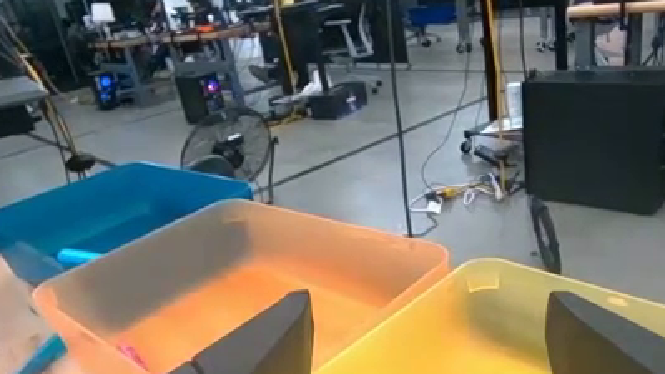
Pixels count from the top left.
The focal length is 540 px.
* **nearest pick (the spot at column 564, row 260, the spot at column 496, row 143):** The spot at column 564, row 260.
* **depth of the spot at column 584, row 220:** 229 cm.
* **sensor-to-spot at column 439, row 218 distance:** 263 cm.
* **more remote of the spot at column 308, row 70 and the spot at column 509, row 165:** The spot at column 308, row 70.
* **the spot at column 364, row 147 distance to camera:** 402 cm.
